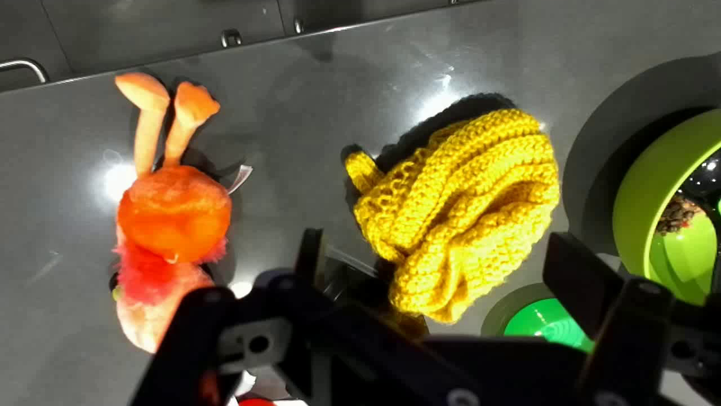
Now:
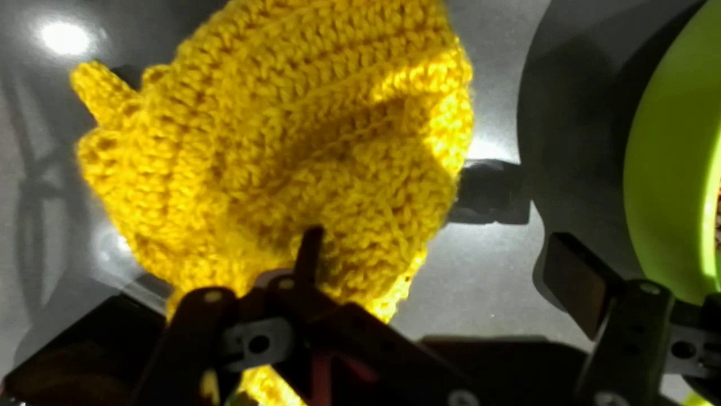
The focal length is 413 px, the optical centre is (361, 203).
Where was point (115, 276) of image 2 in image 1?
[343, 257]
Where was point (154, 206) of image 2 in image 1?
[406, 232]
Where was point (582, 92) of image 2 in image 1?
[596, 163]
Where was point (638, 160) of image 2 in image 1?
[623, 209]
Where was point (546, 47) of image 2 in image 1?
[583, 142]
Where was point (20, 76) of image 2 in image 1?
[309, 157]
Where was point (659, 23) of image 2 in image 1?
[636, 131]
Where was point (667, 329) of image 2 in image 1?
on the gripper
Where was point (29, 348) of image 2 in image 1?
hidden
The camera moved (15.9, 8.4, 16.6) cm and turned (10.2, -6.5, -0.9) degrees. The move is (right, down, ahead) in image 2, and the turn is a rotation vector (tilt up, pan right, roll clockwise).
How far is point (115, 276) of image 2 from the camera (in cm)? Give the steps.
Match in image 1: (343, 257)
Lens distortion: small
Without the rotation = (343, 257) rotated by (-10.2, 6.5, 0.9) degrees = (389, 335)
Shift in x = 389 − 115 = 274 px
Pixels from centre = 389 − 361 = 28 px
Depth = (focal length × move right − pixels from centre × move ahead) ÷ shift = (413 × 15.9 − 28 × 16.6) ÷ 274 = (6566.7 − 464.8) ÷ 274 = 6101.9 ÷ 274 = 22.3 cm
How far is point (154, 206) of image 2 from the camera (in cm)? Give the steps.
Match in image 1: (406, 232)
Lens distortion: small
Without the rotation = (406, 232) rotated by (-10.2, 6.5, 0.9) degrees = (455, 310)
Shift in x = 455 − 154 = 301 px
Pixels from centre = 455 − 361 = 94 px
Depth = (focal length × move right − pixels from centre × move ahead) ÷ shift = (413 × 15.9 − 94 × 16.6) ÷ 301 = (6566.7 − 1560.4) ÷ 301 = 5006.3 ÷ 301 = 16.6 cm
